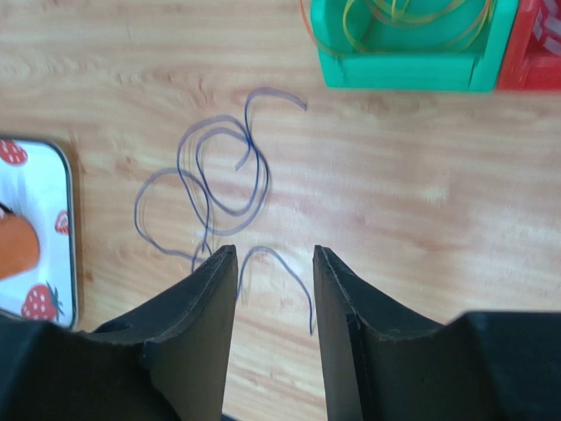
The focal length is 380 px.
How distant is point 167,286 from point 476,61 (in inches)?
14.97

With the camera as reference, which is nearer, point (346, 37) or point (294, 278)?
point (346, 37)

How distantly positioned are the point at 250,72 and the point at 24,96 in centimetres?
34.1

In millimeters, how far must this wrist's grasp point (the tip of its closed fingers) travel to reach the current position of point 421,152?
211

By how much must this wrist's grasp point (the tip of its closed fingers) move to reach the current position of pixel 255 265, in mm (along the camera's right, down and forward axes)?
(-24, 40, 243)

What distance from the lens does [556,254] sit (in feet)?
0.936

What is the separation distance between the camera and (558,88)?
0.799ft

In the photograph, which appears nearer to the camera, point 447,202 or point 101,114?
point 447,202

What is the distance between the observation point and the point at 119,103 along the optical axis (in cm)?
43.0

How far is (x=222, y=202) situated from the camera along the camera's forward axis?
1.299ft

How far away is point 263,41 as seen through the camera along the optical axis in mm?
350

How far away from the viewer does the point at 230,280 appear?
5.05 inches

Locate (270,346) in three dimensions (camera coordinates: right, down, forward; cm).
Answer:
(-1.1, 14.5, 40.1)

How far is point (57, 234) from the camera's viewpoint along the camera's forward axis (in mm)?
505

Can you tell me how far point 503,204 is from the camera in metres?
0.294

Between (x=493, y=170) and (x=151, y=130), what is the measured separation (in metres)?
0.340

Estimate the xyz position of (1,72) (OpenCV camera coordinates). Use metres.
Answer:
(-0.383, -0.189, 0.505)

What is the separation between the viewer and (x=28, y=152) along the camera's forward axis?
1.641ft

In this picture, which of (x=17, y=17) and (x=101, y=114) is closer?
(x=101, y=114)

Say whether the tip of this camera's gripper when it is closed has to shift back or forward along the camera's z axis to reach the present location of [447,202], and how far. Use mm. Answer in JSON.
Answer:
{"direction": "forward", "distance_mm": 160}

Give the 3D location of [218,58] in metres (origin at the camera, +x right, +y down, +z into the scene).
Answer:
(-0.061, -0.150, 0.371)

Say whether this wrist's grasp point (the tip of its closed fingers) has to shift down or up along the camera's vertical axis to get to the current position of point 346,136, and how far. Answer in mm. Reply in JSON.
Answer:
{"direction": "up", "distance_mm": 82}

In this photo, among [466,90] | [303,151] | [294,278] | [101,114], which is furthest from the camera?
[101,114]

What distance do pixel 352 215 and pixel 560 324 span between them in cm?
31.2

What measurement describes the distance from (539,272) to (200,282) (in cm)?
29.3

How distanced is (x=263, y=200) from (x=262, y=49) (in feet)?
0.469

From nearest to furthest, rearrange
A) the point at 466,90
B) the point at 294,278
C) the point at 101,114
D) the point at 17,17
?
the point at 466,90 → the point at 294,278 → the point at 101,114 → the point at 17,17
